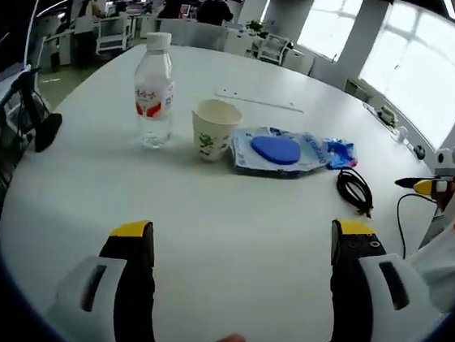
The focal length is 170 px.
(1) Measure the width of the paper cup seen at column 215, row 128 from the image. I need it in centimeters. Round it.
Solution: My estimate is 6 centimeters.
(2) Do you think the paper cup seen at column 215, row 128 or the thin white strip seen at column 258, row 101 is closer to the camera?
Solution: It looks like the paper cup is nearer.
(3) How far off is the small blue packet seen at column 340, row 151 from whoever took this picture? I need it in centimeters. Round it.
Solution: Looks like 40 centimeters.
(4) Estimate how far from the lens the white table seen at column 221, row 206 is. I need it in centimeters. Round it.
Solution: 22 centimeters or so.
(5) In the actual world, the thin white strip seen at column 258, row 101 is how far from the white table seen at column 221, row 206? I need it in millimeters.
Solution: Close to 355 millimeters.
